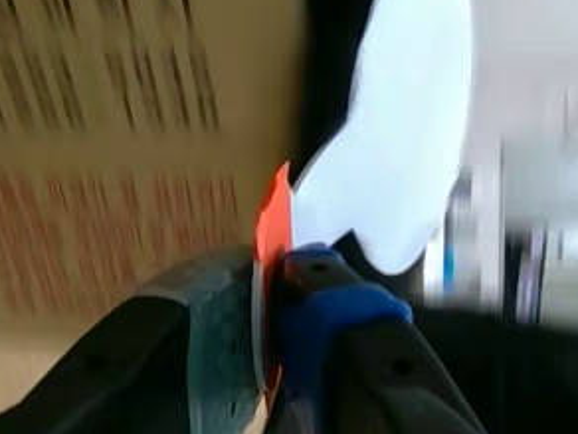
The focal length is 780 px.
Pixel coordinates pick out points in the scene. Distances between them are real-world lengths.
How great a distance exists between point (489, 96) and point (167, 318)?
2.630 m

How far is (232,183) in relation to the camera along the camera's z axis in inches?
5.50

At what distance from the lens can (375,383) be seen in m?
0.087

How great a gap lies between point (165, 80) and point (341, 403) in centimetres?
6.4

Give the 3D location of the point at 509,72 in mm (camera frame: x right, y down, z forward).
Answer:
(728, -476, 2532)

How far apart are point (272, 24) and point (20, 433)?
0.239ft

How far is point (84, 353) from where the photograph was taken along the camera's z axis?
0.090 meters

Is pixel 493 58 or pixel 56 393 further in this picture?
pixel 493 58

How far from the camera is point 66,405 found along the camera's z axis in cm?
8.0

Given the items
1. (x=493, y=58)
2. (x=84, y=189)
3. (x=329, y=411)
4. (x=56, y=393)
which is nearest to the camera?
(x=56, y=393)

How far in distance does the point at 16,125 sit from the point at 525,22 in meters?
2.208

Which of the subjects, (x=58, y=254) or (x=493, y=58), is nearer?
(x=58, y=254)

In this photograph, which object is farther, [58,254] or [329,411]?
[58,254]

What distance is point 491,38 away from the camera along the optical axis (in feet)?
7.539

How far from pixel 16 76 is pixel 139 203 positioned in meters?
0.031

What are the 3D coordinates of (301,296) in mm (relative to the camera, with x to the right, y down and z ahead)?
(2, 11, 110)

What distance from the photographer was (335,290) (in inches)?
4.27

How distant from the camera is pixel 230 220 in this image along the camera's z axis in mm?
144

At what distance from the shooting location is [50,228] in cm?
16.0

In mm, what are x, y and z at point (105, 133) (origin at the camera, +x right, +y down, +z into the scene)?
(-33, -15, 143)

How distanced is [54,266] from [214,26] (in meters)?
0.069

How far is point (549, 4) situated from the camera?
204.4 cm

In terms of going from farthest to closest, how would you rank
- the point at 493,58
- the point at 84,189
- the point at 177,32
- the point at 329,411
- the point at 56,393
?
the point at 493,58
the point at 84,189
the point at 177,32
the point at 329,411
the point at 56,393
